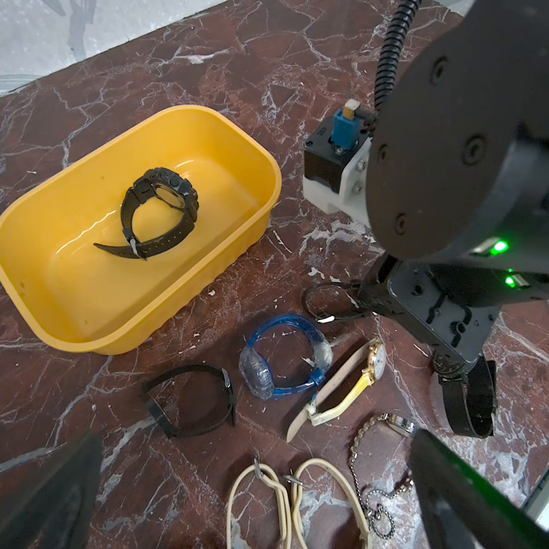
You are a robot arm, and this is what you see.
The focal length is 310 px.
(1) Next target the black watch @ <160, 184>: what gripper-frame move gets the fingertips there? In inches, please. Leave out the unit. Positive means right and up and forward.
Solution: -3.9, 0.9, 10.0
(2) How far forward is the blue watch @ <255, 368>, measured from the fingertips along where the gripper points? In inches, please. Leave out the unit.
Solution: 4.9
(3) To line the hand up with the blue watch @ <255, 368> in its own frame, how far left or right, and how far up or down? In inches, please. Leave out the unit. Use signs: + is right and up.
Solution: -0.1, -3.4
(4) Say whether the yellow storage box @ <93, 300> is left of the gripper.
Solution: Yes
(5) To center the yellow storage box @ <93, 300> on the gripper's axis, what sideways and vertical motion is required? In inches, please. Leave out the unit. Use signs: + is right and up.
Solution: -6.3, -2.7
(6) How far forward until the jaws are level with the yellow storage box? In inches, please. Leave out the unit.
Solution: 7.7
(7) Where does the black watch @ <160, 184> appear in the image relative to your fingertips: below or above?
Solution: Above
